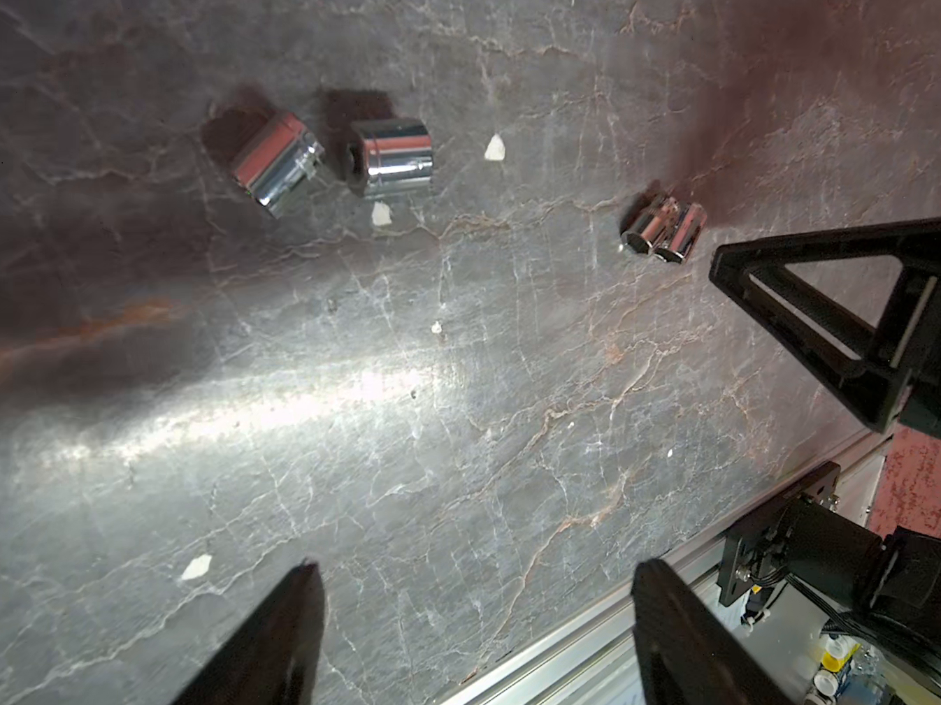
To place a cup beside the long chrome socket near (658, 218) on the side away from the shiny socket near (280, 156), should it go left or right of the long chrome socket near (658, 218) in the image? right
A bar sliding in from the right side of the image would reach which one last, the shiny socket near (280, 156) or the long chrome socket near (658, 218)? the shiny socket
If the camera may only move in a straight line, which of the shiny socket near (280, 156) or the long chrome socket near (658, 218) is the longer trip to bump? the long chrome socket
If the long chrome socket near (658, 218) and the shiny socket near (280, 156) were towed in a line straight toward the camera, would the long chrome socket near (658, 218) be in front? no
